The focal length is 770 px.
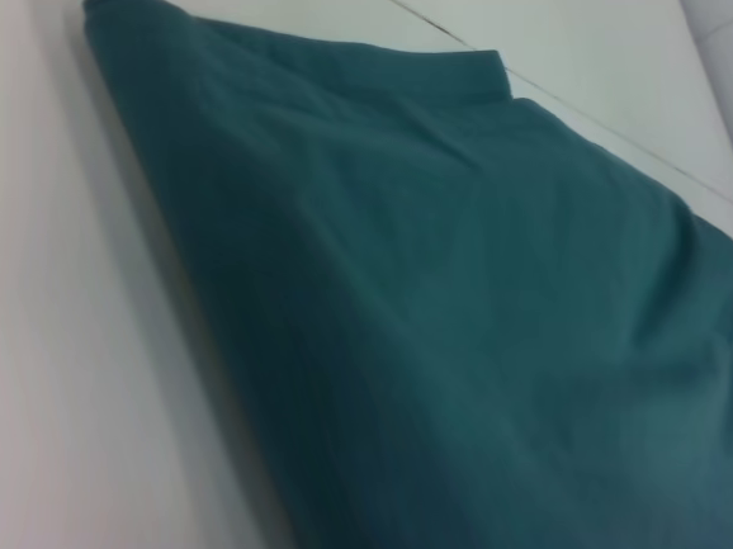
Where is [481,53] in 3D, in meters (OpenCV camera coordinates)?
(0.055, -0.106, 0.375)

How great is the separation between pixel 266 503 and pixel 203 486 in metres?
0.020

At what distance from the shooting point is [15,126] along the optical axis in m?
0.193

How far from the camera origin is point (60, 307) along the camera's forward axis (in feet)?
0.604

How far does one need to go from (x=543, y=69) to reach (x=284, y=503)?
1.107 ft

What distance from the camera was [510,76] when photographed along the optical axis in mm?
422

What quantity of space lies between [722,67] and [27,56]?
0.714 m

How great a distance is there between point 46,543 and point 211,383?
5.8 centimetres

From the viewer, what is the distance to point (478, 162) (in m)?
0.318

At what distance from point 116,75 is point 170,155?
0.091 feet

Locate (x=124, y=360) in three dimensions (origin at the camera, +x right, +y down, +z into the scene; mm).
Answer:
(-60, 21, 191)

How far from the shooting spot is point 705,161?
2.116ft

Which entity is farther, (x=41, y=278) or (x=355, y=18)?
(x=355, y=18)

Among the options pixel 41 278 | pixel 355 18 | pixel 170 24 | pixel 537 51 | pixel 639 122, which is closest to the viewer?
pixel 41 278

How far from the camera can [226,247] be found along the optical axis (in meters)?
0.206

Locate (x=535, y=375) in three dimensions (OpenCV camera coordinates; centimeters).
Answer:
(6.4, 3.8, 29.3)

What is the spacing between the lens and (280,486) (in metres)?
0.209

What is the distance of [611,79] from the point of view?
0.547m

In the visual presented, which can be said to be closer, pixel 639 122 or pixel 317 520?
pixel 317 520

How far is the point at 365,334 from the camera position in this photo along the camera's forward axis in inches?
8.04

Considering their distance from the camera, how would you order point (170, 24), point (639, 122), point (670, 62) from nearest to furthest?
point (170, 24) → point (639, 122) → point (670, 62)

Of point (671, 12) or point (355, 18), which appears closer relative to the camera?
point (355, 18)
